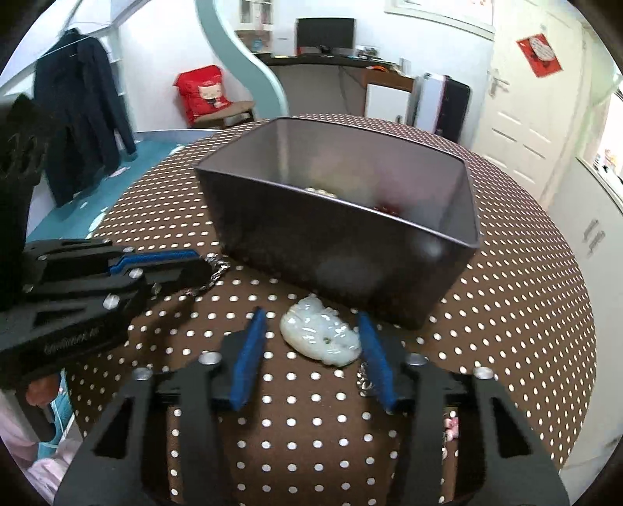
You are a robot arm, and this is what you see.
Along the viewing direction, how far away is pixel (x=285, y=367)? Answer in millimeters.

112 millimeters.

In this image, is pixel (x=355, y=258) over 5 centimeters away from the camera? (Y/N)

Y.

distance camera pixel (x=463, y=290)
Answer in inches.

5.6 inches.

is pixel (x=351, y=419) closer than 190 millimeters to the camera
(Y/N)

Y.

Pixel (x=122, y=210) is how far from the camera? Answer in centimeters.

20.4 centimeters.

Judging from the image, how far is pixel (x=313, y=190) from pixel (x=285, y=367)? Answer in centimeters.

14.4 centimeters.

